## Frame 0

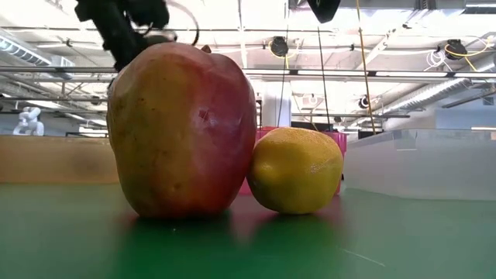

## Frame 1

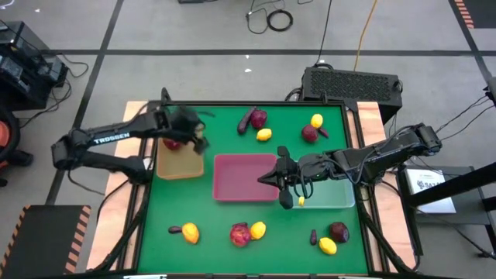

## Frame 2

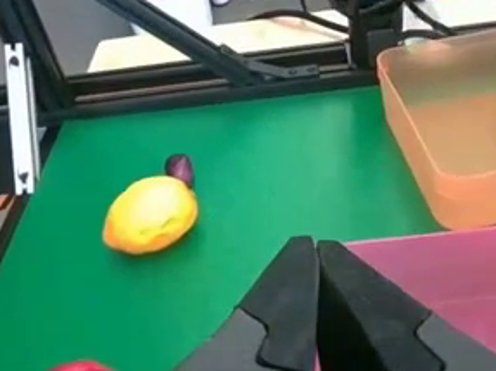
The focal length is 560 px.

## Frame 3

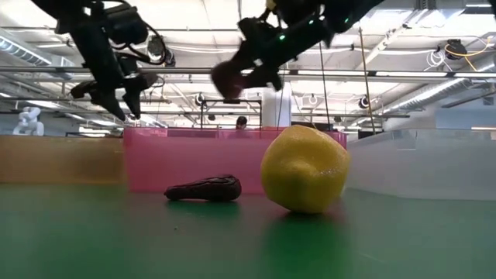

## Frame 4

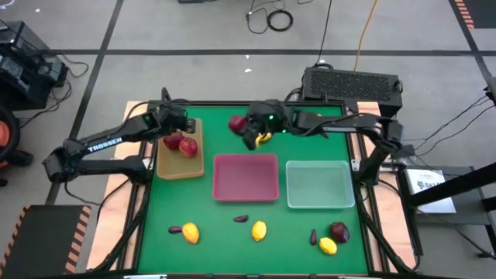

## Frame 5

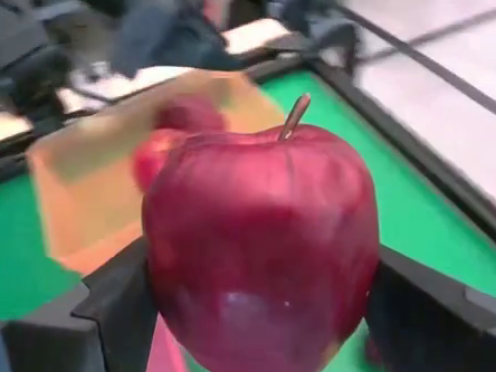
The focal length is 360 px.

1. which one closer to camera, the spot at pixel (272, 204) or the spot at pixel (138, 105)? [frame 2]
the spot at pixel (272, 204)
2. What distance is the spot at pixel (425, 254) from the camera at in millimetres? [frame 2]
362 mm
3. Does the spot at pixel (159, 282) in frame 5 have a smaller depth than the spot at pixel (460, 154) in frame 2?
yep
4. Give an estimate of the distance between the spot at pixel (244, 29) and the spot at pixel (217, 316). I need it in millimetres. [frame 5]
654 mm
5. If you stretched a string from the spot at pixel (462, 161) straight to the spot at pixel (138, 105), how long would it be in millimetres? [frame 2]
346 mm
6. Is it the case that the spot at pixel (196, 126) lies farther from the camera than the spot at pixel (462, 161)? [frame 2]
yep
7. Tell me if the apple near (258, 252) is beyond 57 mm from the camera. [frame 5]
yep
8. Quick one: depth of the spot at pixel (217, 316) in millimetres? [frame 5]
80 mm
